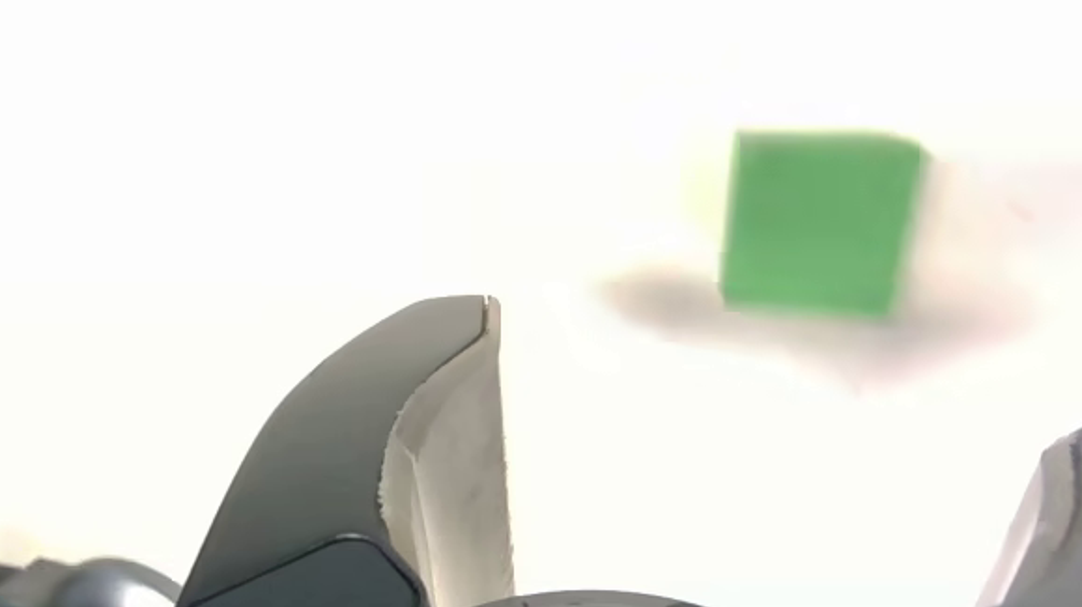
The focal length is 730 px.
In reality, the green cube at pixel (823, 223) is 5.2 centimeters wide.
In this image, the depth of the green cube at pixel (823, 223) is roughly 21.0 centimeters.
